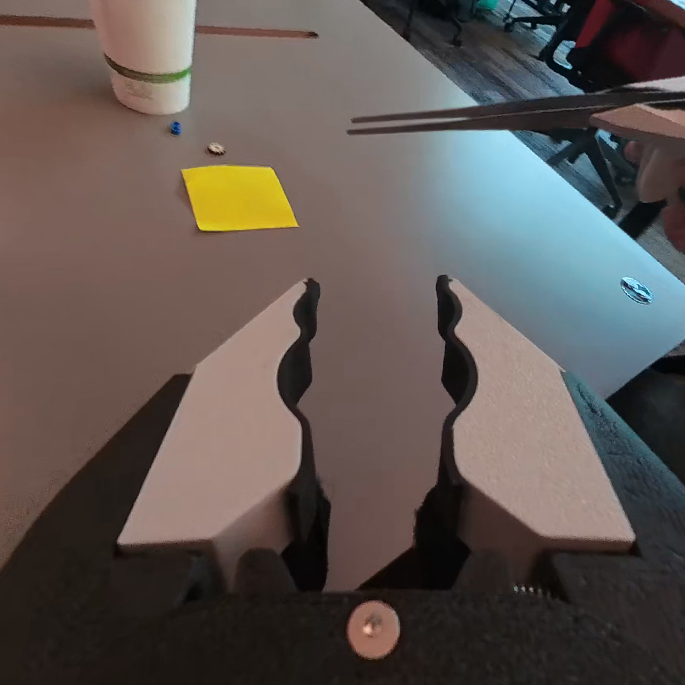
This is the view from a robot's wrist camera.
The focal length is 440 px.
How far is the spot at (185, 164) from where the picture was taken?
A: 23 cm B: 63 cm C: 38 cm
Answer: C
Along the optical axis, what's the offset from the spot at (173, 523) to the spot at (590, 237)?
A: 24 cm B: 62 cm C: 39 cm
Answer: C
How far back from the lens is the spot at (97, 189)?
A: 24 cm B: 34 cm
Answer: B
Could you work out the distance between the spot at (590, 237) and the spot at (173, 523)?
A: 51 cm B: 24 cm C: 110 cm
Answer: A
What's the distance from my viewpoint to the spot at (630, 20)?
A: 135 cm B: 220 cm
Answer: A
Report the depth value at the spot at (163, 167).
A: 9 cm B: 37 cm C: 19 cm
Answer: B
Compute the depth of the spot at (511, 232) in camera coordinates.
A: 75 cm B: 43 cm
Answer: B
